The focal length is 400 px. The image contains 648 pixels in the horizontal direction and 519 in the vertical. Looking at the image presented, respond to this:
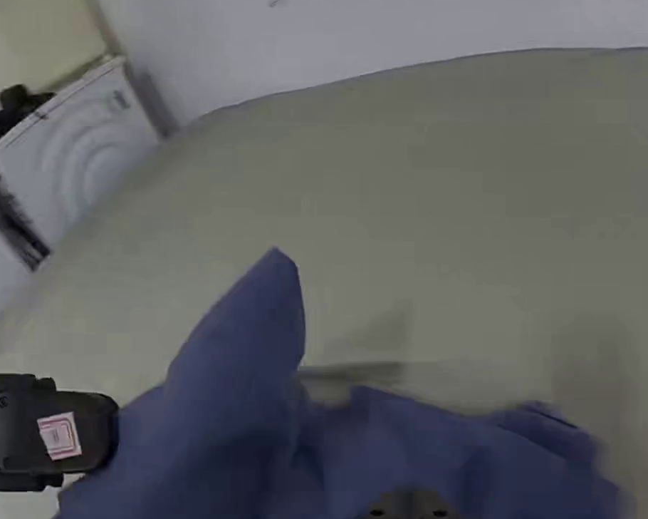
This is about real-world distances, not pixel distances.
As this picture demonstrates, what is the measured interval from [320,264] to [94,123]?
117.7 cm

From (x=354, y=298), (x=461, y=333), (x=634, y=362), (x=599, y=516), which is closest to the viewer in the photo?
(x=599, y=516)

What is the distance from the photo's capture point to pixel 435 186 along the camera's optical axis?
0.415m

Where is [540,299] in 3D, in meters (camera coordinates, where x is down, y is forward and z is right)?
(0.026, 0.254, 0.150)

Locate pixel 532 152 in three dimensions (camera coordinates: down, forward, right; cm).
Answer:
(-12.6, 40.2, 22.5)

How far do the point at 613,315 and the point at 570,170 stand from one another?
0.637 feet

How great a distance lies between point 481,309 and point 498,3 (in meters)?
0.867

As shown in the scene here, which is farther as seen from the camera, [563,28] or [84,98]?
[84,98]

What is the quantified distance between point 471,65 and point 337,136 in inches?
14.39

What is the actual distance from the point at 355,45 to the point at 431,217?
84.1cm

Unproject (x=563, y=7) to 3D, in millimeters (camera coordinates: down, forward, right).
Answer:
(-605, 707, 503)

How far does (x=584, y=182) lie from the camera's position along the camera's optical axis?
1.081 feet

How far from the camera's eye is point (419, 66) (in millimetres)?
892

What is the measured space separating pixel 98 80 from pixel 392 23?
3.118ft

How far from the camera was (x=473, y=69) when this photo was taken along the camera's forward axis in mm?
728

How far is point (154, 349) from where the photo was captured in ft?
1.326

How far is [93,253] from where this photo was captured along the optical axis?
0.740 meters

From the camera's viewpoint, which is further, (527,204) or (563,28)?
(563,28)

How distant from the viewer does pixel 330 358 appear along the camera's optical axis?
0.963ft

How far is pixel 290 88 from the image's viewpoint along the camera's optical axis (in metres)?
1.202

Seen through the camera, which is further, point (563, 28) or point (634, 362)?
point (563, 28)

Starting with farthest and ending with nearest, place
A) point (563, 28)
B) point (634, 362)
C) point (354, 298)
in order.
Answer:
point (563, 28) > point (354, 298) > point (634, 362)

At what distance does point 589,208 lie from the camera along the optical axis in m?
0.300
